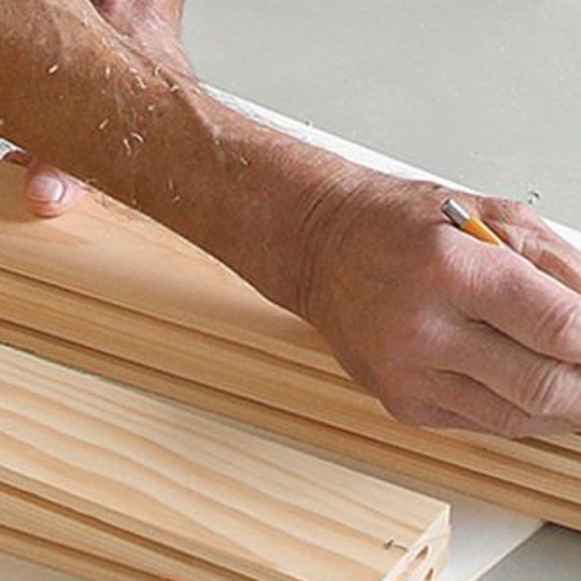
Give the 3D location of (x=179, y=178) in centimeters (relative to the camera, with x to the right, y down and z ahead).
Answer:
(-7, -7, 117)

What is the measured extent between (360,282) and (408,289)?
0.03 metres

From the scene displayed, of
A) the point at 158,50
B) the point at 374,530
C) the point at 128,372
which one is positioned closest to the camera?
the point at 374,530

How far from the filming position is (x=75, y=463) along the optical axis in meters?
1.08

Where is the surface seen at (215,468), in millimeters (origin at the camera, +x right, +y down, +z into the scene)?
(-45, 106, 1089)

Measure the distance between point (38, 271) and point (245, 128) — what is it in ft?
0.59

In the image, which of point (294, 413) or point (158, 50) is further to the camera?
point (158, 50)

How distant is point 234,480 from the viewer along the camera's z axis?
1.08m

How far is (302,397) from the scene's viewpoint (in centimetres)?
116

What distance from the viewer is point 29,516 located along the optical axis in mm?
1076

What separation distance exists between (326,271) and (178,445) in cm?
14

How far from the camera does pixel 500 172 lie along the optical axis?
1473mm

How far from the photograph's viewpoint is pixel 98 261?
124cm

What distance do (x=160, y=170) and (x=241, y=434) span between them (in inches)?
7.2

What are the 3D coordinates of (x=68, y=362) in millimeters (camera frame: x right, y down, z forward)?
(-151, 49, 1243)

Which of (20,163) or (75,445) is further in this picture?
(20,163)

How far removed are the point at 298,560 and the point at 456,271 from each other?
193mm

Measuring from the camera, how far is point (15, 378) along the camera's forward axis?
114cm

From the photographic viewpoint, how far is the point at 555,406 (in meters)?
1.07

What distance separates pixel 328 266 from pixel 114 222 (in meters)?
0.23

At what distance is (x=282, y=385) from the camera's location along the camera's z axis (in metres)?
1.17

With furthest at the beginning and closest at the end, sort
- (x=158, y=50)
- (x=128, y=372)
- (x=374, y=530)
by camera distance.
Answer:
(x=158, y=50) → (x=128, y=372) → (x=374, y=530)

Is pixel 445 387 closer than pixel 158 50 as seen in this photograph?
Yes
